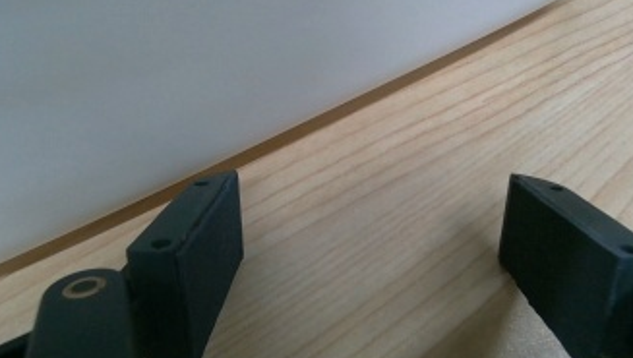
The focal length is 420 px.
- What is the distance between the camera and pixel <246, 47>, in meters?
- about 0.084 m
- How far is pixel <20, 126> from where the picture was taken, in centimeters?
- about 7.3 cm
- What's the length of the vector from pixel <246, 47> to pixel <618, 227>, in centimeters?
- about 7.3 cm
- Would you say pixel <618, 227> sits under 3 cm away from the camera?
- no
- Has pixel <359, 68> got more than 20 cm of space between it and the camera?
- no
